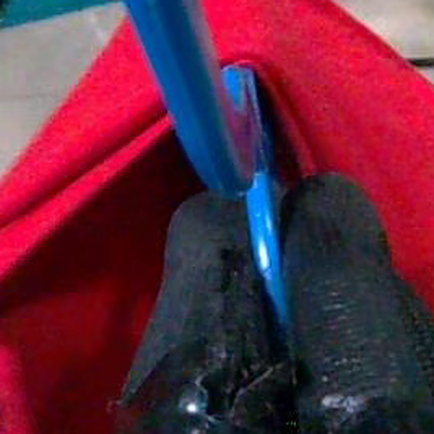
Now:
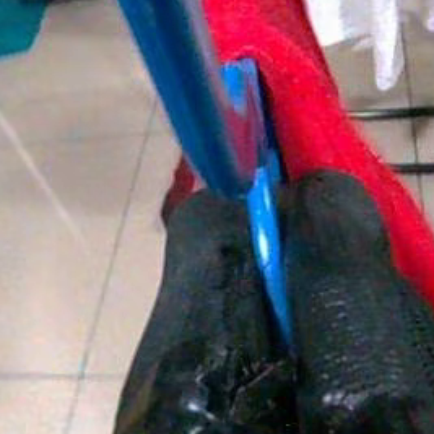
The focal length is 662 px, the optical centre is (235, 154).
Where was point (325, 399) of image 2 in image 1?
on the gripper
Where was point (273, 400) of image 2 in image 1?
on the gripper
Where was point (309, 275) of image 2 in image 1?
on the gripper
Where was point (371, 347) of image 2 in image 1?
on the gripper
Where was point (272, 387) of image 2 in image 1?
on the gripper
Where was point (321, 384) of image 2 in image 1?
on the gripper
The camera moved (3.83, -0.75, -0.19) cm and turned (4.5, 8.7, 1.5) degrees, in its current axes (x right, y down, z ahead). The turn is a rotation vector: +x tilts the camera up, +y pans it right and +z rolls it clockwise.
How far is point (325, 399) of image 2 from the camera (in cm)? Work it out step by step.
Same point in image 1: it moves with the camera, so can't triangulate
Estimated depth ≈ 5.8 cm
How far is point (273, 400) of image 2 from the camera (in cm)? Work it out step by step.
Same point in image 1: it moves with the camera, so can't triangulate
Estimated depth ≈ 6.2 cm
